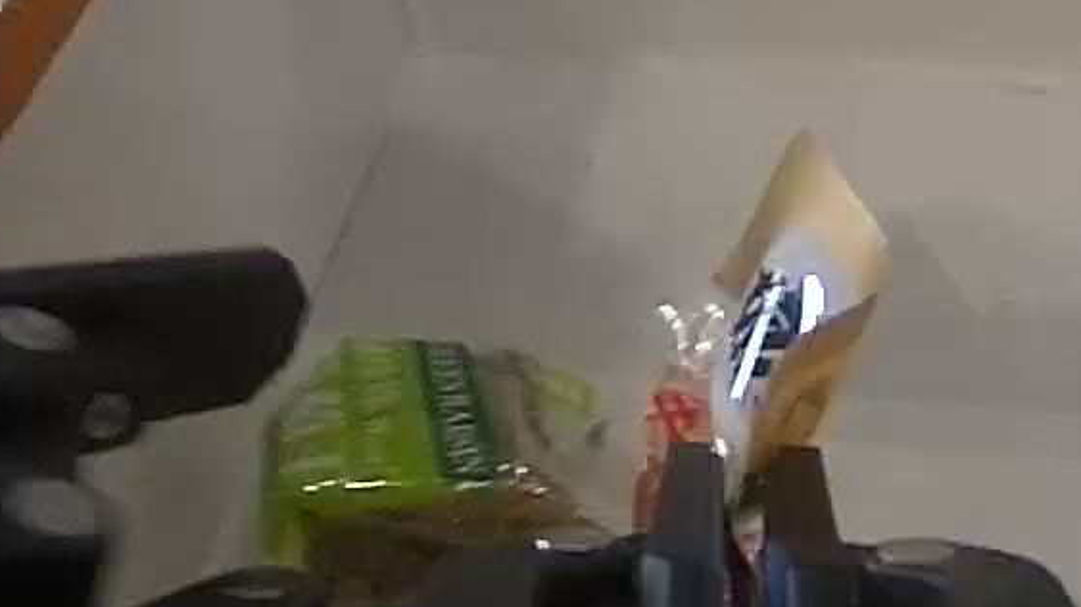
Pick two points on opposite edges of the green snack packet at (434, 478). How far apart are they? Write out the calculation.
Physical size ≈ 5.2 cm
Edges: (266, 461), (583, 494)
Apparent size = √((583 - 266)² + (494 - 461)²) = 319 px
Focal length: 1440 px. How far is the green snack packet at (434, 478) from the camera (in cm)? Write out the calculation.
Distance = focal length · physical size / apparent size = 1440 · 5.2 / 319 = 23.5 cm
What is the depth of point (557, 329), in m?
0.288
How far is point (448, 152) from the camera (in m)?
0.319
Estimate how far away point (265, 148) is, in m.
0.273
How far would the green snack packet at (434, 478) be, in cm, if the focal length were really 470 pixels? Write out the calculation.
Distance = focal length · physical size / apparent size = 470 · 5.2 / 319 = 7.7 cm
